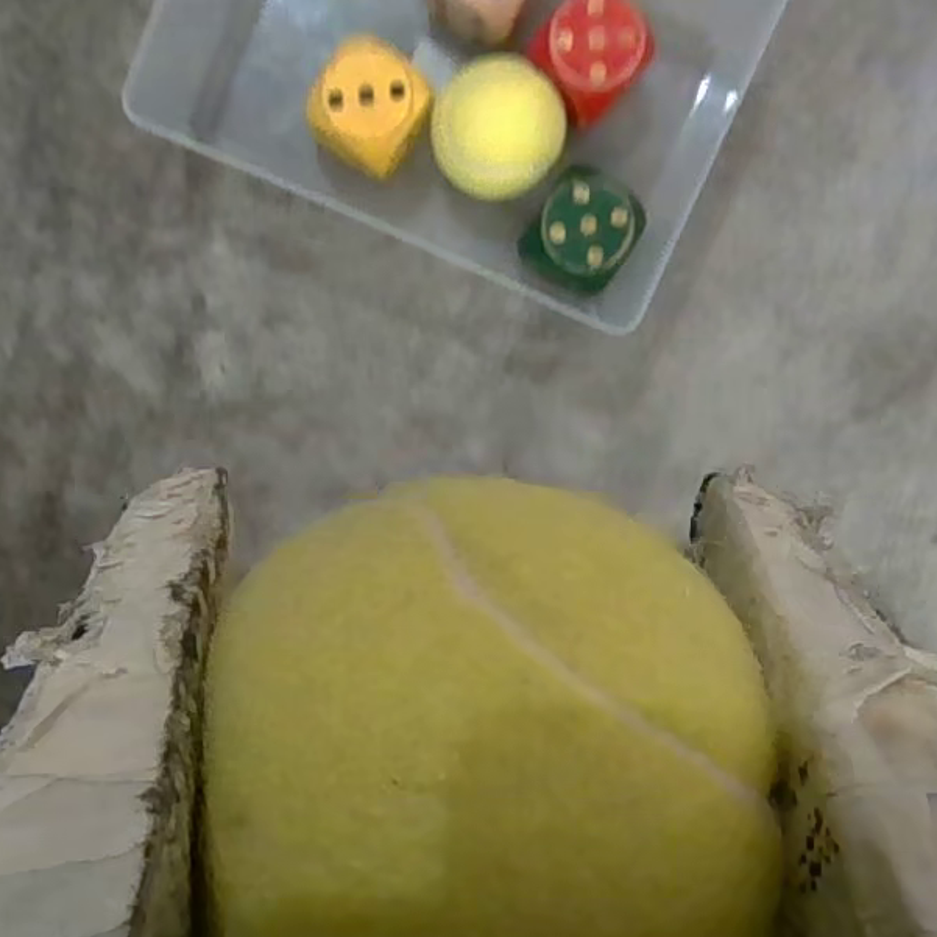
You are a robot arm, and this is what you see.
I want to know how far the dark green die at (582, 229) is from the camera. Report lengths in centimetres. 48.2 centimetres
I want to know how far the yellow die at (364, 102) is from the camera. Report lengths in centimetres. 47.6 centimetres
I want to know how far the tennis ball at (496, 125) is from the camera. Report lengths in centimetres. 47.0 centimetres
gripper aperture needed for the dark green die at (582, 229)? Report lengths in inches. 1.9 inches
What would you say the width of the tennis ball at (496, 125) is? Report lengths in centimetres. 6.5 centimetres
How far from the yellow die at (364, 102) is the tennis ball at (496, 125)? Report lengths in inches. 2.5 inches
